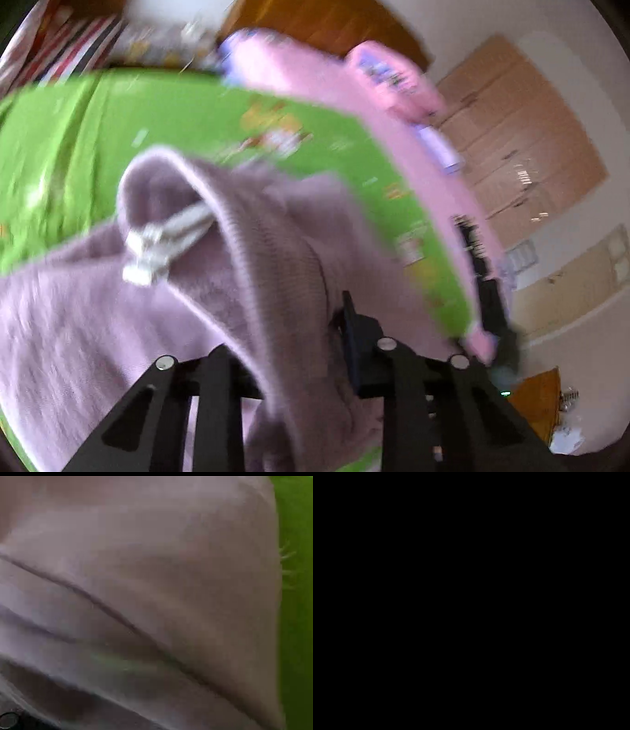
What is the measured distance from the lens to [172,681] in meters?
0.080

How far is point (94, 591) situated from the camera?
8.4 cm

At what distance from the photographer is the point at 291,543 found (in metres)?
0.176

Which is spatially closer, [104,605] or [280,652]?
[104,605]

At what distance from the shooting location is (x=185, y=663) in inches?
3.18

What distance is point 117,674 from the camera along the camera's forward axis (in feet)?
0.262

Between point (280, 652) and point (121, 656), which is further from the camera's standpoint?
point (280, 652)

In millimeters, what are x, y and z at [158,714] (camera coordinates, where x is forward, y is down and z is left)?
(78, 32, 1)

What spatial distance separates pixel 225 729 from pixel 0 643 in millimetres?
75

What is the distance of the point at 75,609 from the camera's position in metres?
0.083

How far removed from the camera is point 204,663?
8.1 centimetres

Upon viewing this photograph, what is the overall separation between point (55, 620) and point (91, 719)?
35 millimetres

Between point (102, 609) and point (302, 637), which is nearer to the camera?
point (102, 609)

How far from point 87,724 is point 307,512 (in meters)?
0.209

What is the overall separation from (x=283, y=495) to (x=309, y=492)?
0.087 ft

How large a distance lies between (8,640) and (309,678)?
0.126 m

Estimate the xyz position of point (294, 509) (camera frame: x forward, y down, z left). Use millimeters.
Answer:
(198, -74, -107)

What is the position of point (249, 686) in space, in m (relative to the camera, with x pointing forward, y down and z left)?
(0.081, 0.026, -0.027)

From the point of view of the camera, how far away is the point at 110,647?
0.267 ft

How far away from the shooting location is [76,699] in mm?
89

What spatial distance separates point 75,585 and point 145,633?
0.086 feet
